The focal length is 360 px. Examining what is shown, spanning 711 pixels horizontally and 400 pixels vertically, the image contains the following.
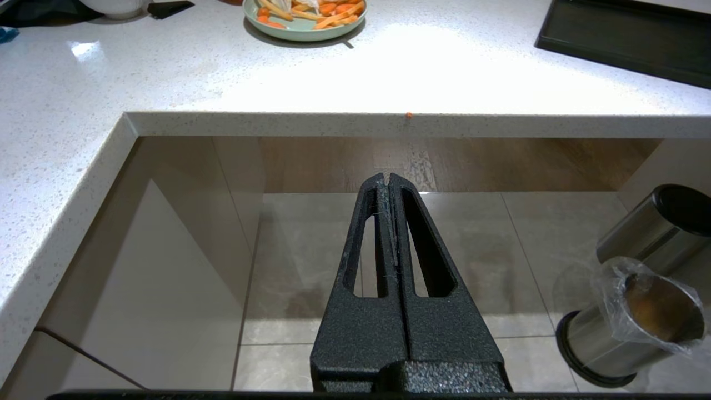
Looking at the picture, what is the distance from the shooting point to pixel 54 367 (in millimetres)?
355

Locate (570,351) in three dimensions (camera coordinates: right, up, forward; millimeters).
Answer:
(648, -439, 1085)

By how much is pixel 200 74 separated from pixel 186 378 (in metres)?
0.525

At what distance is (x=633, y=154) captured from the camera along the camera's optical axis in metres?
1.751

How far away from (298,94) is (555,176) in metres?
1.517

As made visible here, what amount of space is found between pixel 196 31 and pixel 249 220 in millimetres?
662

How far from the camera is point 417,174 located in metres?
1.590

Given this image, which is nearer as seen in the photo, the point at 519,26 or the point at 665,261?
the point at 519,26

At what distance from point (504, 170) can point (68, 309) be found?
1.611 metres

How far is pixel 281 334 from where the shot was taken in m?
1.110

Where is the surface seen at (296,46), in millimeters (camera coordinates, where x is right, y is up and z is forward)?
(-86, 231, 524)

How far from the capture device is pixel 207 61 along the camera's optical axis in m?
0.485

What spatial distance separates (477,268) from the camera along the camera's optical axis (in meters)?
1.290

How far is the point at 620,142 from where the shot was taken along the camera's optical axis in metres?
1.804

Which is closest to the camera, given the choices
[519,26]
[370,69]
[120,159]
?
[120,159]

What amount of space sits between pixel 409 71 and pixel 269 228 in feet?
3.258

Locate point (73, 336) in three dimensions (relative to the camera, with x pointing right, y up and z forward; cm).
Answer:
(-29.5, -13.6, 37.7)

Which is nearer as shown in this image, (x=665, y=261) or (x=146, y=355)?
(x=146, y=355)

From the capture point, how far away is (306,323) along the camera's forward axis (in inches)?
44.60

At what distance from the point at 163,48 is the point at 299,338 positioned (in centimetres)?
87.0

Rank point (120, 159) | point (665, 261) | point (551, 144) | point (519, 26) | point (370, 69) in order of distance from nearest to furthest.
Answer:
point (120, 159) < point (370, 69) < point (519, 26) < point (665, 261) < point (551, 144)

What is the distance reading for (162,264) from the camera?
0.564m

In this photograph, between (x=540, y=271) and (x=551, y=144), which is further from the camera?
(x=551, y=144)
